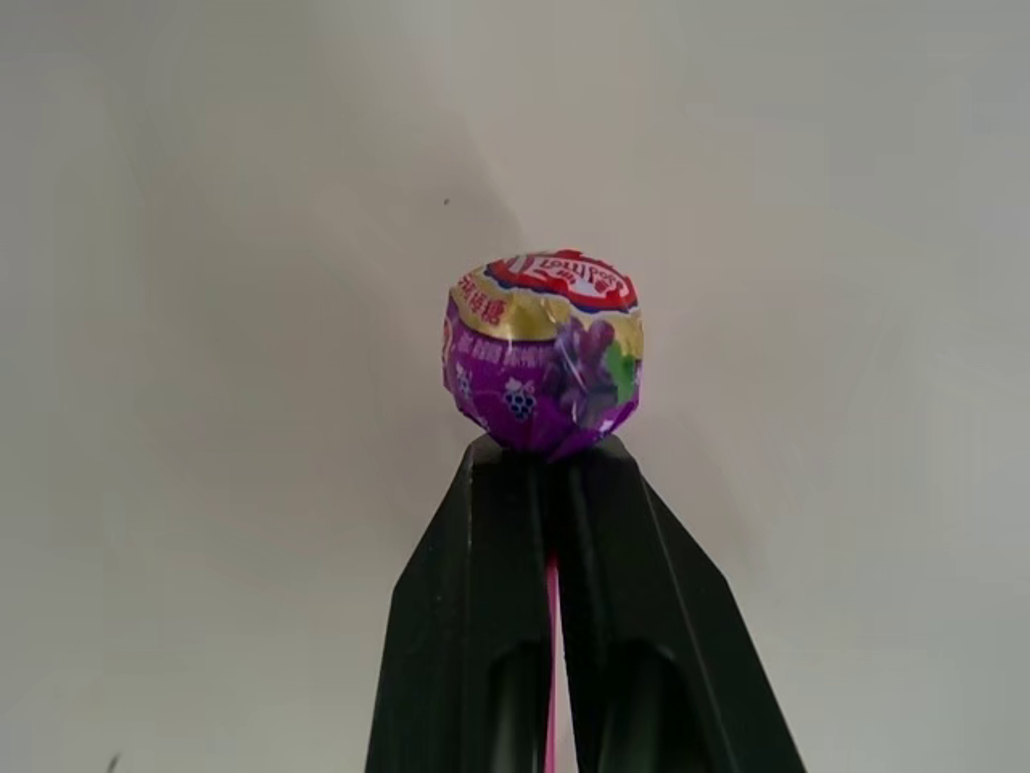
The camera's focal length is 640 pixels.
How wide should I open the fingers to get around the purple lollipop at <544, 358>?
2.6 centimeters
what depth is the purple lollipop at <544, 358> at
7.6 centimeters
